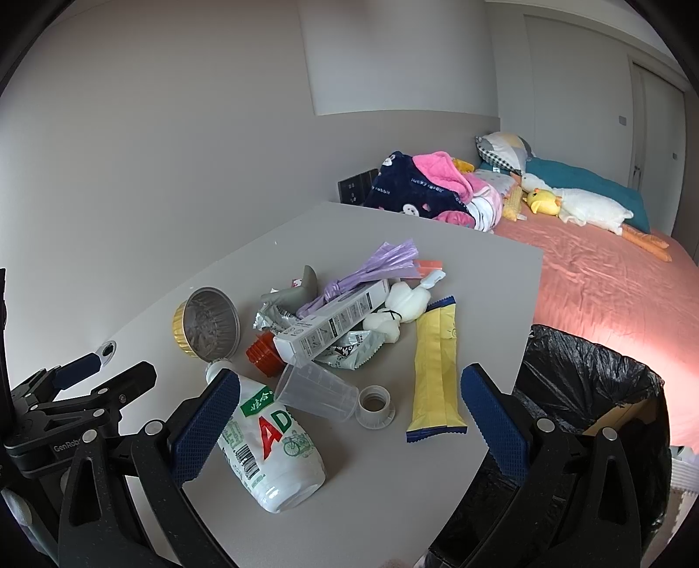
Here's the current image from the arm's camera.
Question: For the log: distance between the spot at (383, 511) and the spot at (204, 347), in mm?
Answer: The real-world distance between the spot at (383, 511) and the spot at (204, 347) is approximately 239 millimeters.

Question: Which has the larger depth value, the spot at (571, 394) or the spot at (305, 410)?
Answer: In this photo, of the spot at (571, 394) and the spot at (305, 410), the more distant one is the spot at (571, 394).

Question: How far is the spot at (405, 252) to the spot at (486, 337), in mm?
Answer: The straight-line distance between the spot at (405, 252) and the spot at (486, 337) is 122 millimeters.

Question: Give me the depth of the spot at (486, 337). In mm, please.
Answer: The range from the camera to the spot at (486, 337) is 248 millimeters.

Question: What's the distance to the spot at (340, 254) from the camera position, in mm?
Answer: The spot at (340, 254) has a depth from the camera of 413 millimeters.

